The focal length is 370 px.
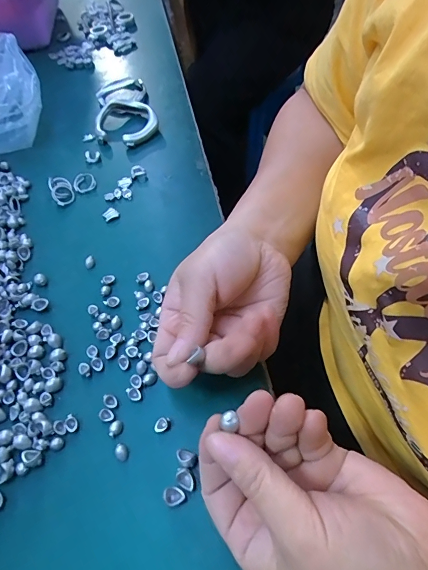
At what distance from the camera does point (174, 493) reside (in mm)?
217

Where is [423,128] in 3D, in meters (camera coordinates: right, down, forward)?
(0.094, -0.070, 0.167)

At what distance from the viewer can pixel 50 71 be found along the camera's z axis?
489mm

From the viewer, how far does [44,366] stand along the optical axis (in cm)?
26.6

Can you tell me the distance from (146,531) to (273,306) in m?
0.15

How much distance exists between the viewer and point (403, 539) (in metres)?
0.15

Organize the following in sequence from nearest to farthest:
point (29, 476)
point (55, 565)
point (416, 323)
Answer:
point (416, 323) → point (55, 565) → point (29, 476)

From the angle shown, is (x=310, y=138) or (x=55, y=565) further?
(x=310, y=138)

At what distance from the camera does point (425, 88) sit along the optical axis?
15.6cm

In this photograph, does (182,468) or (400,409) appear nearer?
(400,409)

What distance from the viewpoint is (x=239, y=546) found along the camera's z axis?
17.2 cm

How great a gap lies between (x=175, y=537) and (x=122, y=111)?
41.8 cm

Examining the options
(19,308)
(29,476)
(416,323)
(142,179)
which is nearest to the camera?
(416,323)

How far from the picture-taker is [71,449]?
0.777 feet

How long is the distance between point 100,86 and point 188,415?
0.41 meters

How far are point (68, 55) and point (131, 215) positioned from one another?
0.30m

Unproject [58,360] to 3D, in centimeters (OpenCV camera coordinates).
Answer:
(-11.1, 5.4, 26.8)

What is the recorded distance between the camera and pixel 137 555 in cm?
20.6

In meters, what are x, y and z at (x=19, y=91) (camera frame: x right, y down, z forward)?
(-0.196, -0.196, 0.377)

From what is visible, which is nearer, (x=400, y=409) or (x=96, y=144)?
(x=400, y=409)

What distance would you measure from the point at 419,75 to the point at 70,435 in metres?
0.27

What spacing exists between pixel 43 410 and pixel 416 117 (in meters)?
0.27

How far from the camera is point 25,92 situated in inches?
15.11
